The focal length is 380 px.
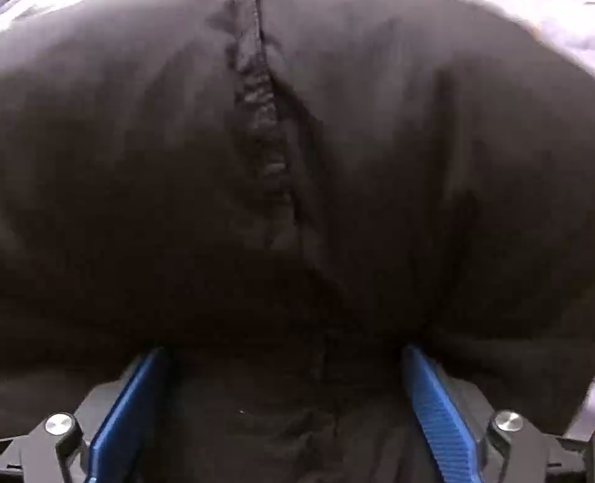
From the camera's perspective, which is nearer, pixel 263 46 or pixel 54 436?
pixel 54 436

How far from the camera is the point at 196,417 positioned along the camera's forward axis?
0.109m

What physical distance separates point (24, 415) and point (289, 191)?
115mm

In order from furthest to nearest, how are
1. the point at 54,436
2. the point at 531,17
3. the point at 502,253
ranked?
the point at 531,17
the point at 502,253
the point at 54,436

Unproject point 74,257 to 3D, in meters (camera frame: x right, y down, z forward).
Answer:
(-0.062, 0.004, 0.093)

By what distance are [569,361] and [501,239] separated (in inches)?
1.84

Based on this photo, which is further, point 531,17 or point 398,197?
point 531,17

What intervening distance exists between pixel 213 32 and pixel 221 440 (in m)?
0.120

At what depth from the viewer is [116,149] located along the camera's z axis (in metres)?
0.085

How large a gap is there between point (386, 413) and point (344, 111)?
93mm

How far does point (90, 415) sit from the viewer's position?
7.6cm

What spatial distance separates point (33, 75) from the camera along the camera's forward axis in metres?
0.081

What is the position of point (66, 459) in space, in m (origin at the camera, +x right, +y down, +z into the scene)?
(-0.050, 0.048, 0.062)

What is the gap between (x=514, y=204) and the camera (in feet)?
0.272

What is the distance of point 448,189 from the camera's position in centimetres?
8.6

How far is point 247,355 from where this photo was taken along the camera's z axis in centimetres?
11.8

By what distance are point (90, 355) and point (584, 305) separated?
0.151 m

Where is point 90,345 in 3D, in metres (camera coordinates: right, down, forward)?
(-0.066, 0.033, 0.105)

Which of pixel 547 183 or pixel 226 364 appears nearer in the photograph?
pixel 547 183

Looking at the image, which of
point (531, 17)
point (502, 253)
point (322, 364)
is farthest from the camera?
point (531, 17)

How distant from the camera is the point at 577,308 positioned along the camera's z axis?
0.085m

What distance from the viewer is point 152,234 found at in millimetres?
93

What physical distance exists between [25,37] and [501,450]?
17.6 cm
